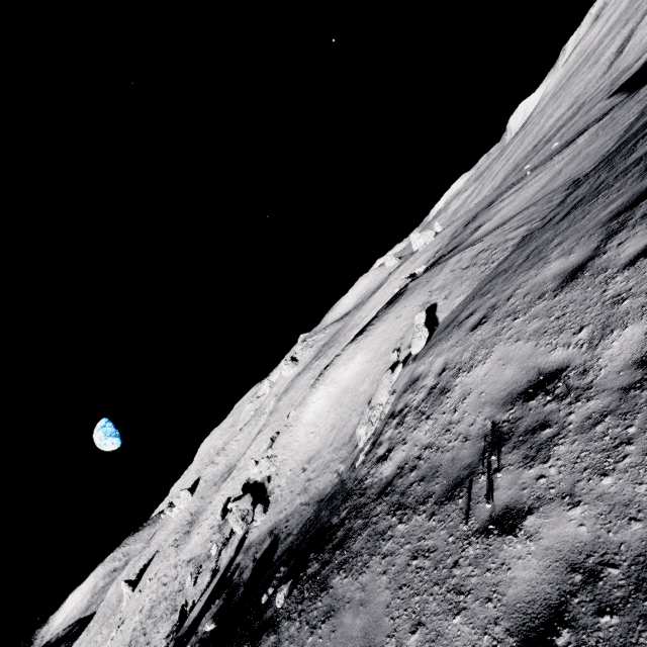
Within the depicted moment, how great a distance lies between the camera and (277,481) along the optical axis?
17609 mm

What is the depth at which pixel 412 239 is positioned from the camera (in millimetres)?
44656

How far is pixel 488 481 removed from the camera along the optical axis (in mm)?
4039

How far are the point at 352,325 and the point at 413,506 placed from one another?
110 ft

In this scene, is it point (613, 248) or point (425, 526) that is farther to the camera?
point (613, 248)

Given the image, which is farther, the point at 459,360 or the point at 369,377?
the point at 369,377

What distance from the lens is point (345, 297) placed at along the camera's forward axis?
249 feet

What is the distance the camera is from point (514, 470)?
3.81 metres

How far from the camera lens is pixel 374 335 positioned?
17.8m

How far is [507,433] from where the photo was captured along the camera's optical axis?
4402mm

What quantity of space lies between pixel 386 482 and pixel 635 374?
4.61m

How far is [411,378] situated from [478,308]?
246cm

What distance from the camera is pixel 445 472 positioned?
5004 mm

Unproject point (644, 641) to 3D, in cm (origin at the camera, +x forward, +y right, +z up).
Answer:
(190, 189, -187)

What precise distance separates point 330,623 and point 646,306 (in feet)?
19.3

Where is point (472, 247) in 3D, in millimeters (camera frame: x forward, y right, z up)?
(13305, 6133, 3139)

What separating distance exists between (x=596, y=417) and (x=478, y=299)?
19.6 feet

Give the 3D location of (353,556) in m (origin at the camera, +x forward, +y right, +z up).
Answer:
(5.52, 0.51, -3.98)

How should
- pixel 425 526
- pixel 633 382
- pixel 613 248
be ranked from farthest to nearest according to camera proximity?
pixel 613 248 > pixel 425 526 > pixel 633 382

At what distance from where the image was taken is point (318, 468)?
13883 mm

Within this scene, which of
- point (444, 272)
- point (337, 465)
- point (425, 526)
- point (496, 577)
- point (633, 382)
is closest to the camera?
point (496, 577)

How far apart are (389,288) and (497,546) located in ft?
101
